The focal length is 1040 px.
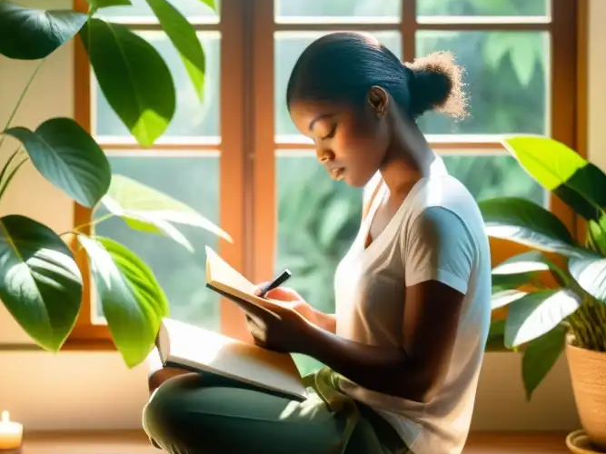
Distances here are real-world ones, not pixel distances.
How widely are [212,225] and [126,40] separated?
0.44 m

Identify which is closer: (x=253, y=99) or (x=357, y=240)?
(x=357, y=240)

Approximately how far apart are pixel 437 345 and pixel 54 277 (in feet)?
2.37

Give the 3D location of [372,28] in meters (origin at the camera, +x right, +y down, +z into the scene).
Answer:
(0.18, -0.51, 2.66)

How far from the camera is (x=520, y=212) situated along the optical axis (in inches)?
94.6

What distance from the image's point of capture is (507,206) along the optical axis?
94.7 inches

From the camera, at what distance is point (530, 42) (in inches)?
106

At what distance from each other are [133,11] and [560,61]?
111cm

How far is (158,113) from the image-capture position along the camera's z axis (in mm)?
2228

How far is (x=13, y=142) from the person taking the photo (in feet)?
8.27

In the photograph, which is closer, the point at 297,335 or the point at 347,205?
the point at 297,335

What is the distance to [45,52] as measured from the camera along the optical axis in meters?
1.98

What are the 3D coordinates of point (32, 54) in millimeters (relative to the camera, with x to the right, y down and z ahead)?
(-526, -335, 1986)

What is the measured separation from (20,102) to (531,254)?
127cm

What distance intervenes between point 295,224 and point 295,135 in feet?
0.76

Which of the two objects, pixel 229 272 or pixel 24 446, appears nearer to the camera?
pixel 229 272

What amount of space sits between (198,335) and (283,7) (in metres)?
0.97

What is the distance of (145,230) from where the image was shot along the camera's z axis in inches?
91.6

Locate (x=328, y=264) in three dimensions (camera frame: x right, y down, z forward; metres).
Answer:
(0.07, 0.10, 2.73)

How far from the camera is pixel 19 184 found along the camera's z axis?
101 inches

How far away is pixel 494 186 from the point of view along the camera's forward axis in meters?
2.73
